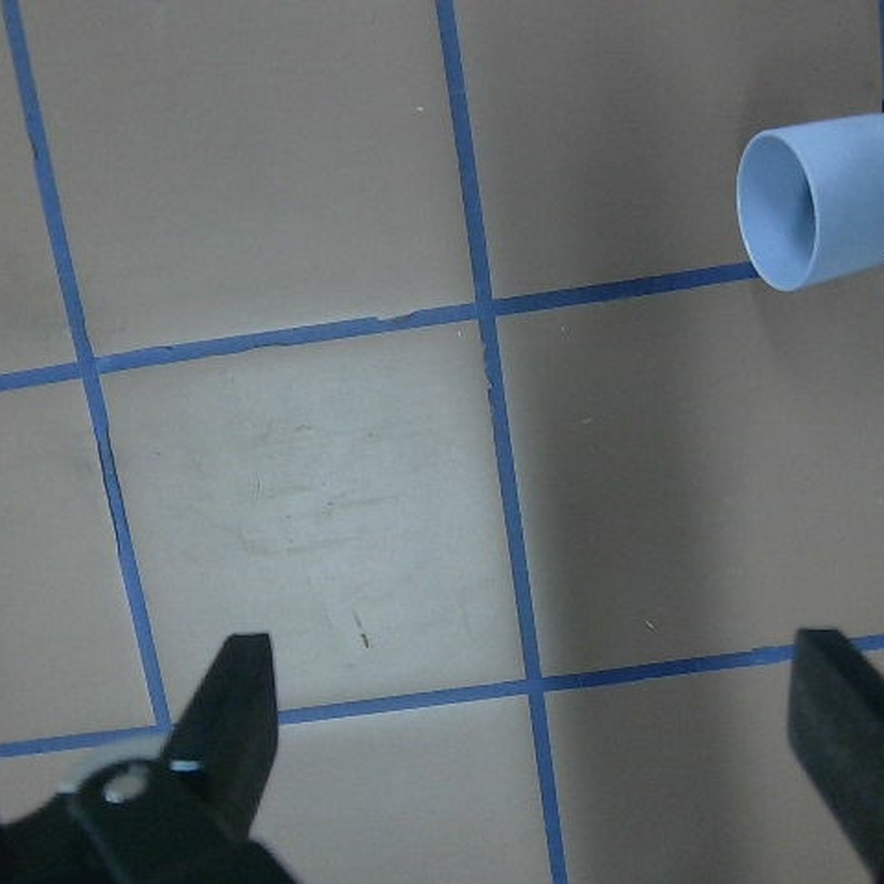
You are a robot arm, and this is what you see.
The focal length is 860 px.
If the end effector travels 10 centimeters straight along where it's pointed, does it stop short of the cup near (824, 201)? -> Yes.
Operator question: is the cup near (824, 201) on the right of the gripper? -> Yes.
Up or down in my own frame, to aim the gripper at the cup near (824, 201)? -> Up.
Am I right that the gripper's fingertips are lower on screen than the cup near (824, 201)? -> Yes.
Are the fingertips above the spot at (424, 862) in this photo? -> Yes.
